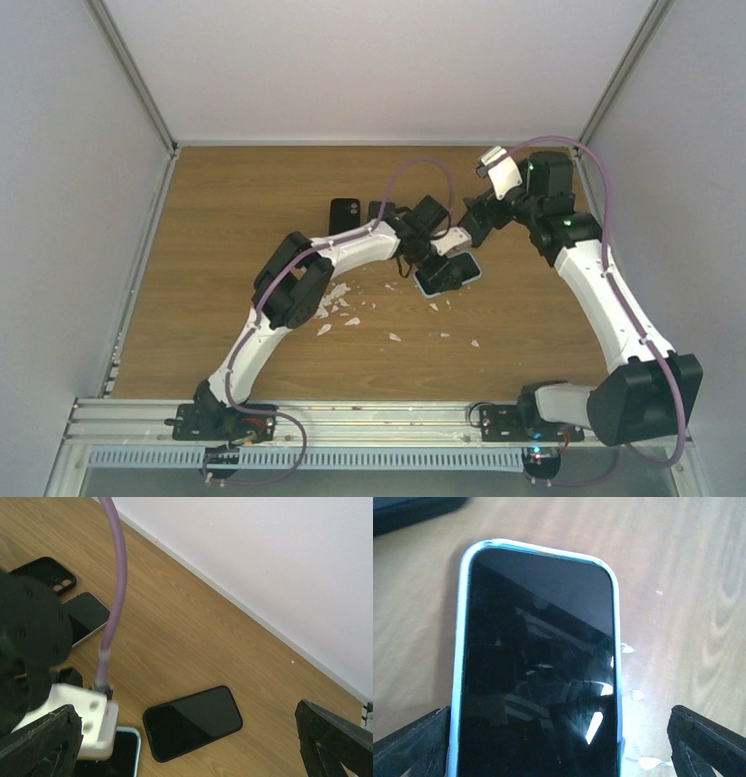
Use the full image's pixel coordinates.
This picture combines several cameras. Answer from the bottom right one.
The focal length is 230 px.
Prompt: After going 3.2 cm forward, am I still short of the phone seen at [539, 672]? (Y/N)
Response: N.

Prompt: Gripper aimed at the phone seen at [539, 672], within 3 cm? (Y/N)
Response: Y.

